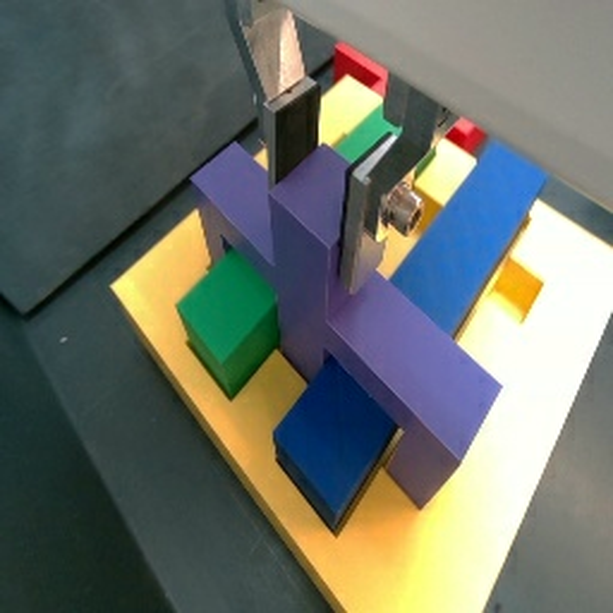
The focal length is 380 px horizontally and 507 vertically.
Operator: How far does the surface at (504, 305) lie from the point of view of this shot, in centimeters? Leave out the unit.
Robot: 24.6
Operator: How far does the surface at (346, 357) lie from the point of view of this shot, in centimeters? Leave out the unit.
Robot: 15.5
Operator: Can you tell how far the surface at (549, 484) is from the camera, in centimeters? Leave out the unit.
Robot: 22.5
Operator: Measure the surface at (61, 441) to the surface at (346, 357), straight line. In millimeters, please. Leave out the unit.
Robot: 184
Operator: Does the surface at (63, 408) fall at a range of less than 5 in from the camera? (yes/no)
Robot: no
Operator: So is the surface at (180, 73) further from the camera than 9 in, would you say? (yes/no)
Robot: yes
